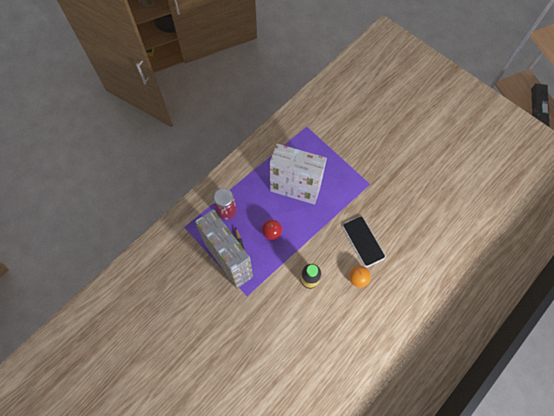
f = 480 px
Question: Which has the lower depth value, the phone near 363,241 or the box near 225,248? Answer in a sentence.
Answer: The closer one is the box.

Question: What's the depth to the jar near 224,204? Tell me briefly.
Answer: Maybe 1.39 m.

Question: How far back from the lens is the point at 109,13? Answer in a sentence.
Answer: Its depth is about 1.88 m.

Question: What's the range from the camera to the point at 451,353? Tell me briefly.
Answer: Looks like 1.35 m.

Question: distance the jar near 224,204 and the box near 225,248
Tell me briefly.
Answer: Looks like 0.19 m.

